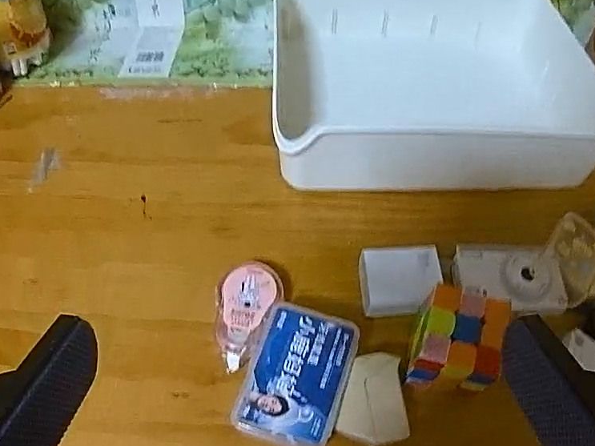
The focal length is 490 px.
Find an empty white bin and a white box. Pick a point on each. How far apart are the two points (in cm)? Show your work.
Empty white bin: pixel (442, 80), depth ≈ 51.4 cm
White box: pixel (399, 278), depth ≈ 33.6 cm
Offset in the image plane ≈ 19.8 cm
Depth offset = 51.4 − 33.6 = 17.8 cm
Distance = √(offset in the image plane² + depth offset²) = √(19.8² + 17.8²) = 26.6 cm
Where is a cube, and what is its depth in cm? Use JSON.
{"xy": [457, 336], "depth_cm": 28.0}
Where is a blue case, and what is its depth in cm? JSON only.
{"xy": [297, 377], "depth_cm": 28.2}
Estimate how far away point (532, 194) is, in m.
0.420
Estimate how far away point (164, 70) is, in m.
0.516
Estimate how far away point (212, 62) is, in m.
0.525
